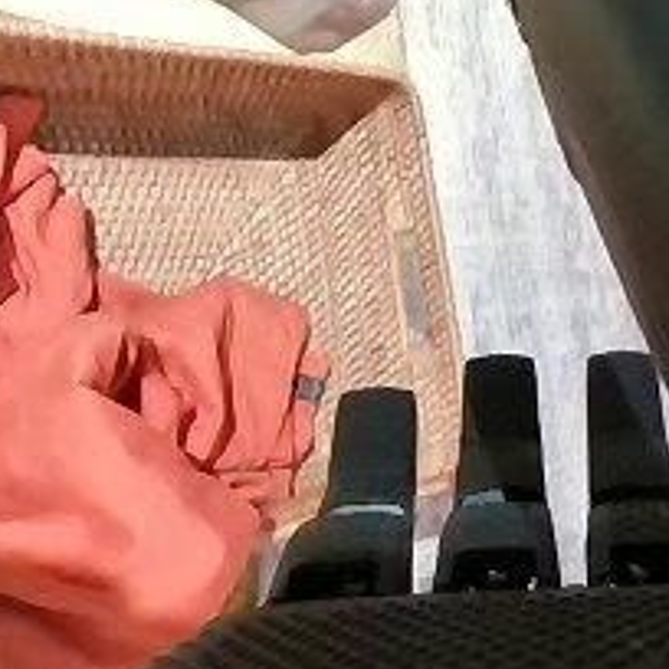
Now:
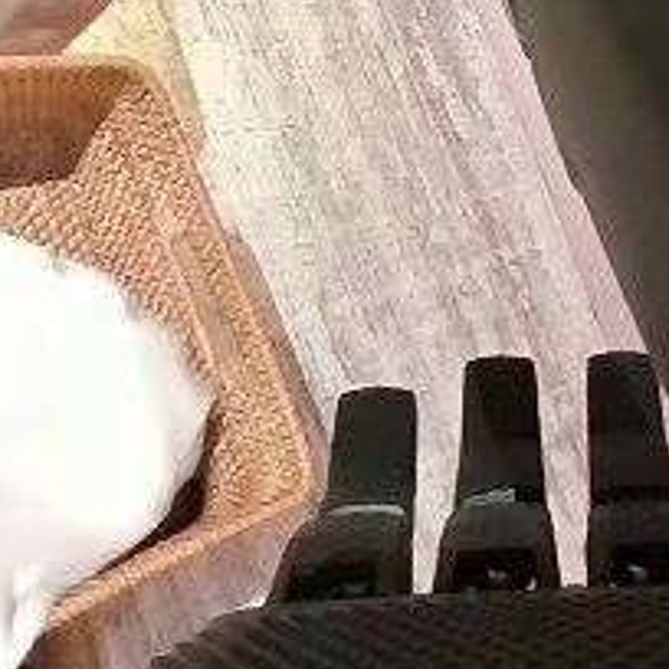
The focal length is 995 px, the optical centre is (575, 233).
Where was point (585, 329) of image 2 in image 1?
out of view
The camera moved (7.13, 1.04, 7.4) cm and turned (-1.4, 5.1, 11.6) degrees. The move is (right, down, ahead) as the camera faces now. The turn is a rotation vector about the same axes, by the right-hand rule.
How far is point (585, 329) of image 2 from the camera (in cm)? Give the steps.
Match in image 1: out of view, so can't triangulate
Depth: about 152.7 cm
